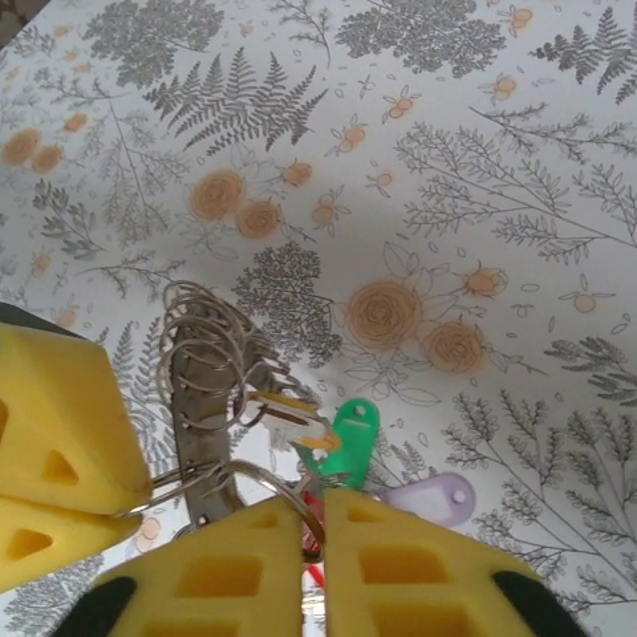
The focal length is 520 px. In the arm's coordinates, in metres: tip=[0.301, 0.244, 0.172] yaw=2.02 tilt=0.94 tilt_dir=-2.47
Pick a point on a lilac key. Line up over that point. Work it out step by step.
Lilac key: pixel (441, 498)
Where the gripper would land: (413, 551)
Offset right in the picture ≈ 0.015 m
Offset up in the picture ≈ 0.022 m
Picture right, in the arm's axes = (cos(yaw), sin(yaw)) = (cos(2.02), sin(2.02)) = (-0.434, 0.901)
Picture up, in the arm's axes = (-sin(yaw), cos(yaw)) = (-0.901, -0.434)
Move = offset right * picture right + offset up * picture up = 0.015 * (-0.434, 0.901) + 0.022 * (-0.901, -0.434) = (-0.026, 0.004) m
Target = tip + move = (0.301, 0.244) + (-0.026, 0.004) = (0.275, 0.248) m
Length of the move = sqrt((-0.026)^2 + 0.004^2) = 0.026 m
Lined up before the move (within 0.02 m)? 0.026 >= 0.02, so no
